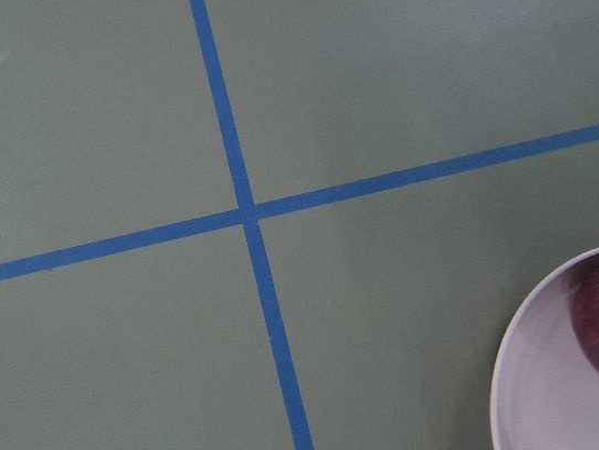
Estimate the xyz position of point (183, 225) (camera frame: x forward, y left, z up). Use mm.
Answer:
(315, 71, 0)

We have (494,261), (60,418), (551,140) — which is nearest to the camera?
(60,418)

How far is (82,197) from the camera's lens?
31.5 cm

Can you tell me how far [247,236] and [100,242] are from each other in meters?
0.090

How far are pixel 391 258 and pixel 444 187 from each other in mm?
58

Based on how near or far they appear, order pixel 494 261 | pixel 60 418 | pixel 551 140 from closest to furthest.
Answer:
1. pixel 60 418
2. pixel 494 261
3. pixel 551 140

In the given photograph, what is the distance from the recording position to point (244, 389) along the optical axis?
11.63 inches

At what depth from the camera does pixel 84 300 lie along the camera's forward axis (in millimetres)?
302

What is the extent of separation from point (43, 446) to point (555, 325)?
29.9cm

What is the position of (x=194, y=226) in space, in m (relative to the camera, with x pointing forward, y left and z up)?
(0.315, 0.065, -0.001)

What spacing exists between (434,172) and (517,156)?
0.183ft

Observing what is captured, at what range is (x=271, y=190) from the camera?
323 millimetres

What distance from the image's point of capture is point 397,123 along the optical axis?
33.7cm

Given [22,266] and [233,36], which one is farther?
[233,36]

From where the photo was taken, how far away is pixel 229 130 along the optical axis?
0.330 m

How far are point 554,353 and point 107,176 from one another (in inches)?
11.33

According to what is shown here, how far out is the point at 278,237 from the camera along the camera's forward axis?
1.040 ft

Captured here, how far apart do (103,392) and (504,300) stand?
0.792ft

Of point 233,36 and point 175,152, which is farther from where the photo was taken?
point 233,36

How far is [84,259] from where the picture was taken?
307 millimetres

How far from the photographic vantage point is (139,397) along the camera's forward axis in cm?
29.2

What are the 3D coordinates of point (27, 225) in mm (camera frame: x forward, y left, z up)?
(310, 167, 0)

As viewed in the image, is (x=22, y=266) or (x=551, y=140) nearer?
(x=22, y=266)
